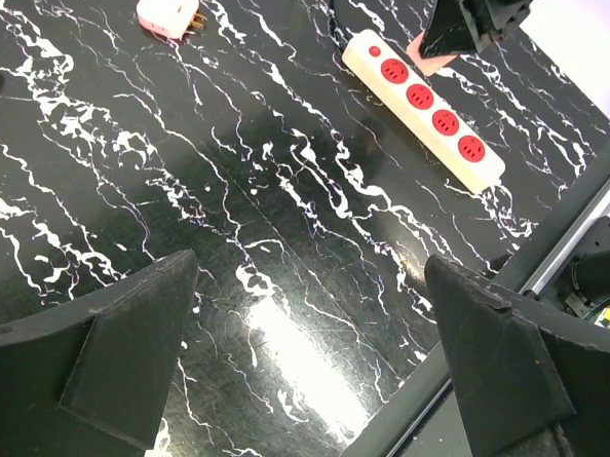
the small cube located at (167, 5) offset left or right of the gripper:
left by 17.3 centimetres
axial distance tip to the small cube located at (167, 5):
39.9 centimetres
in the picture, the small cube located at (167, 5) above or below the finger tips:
above
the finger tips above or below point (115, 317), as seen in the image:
above
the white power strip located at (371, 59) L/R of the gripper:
right
